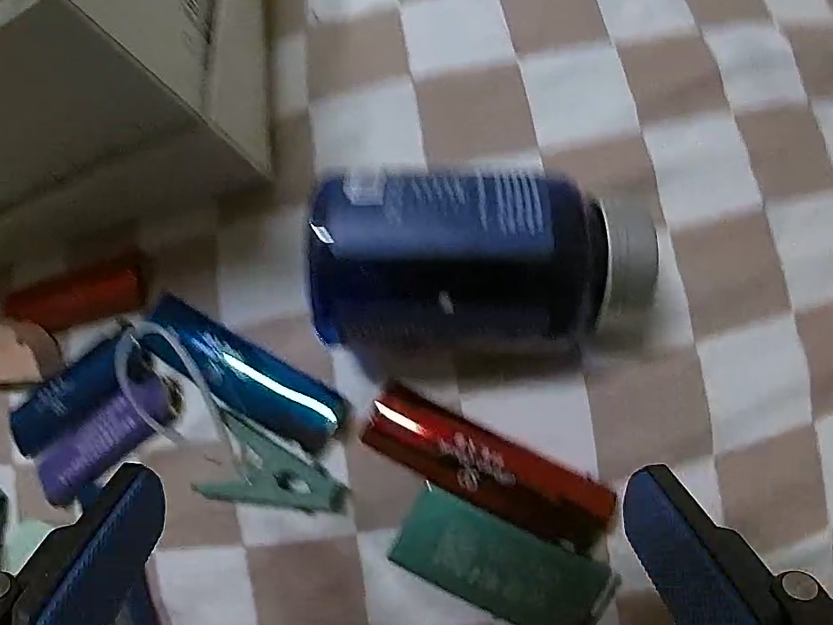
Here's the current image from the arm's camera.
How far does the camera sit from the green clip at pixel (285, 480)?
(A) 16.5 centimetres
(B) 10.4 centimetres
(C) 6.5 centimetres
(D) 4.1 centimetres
(A)

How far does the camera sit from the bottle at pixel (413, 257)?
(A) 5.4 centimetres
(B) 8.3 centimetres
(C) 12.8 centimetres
(C)

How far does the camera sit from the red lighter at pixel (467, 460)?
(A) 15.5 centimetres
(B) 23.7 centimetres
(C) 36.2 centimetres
(A)

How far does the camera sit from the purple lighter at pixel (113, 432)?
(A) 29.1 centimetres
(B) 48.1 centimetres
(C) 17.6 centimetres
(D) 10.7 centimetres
(C)

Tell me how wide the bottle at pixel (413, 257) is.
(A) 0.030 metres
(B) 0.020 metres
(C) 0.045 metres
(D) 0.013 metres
(C)

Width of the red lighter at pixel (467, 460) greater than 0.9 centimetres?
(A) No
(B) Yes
(B)

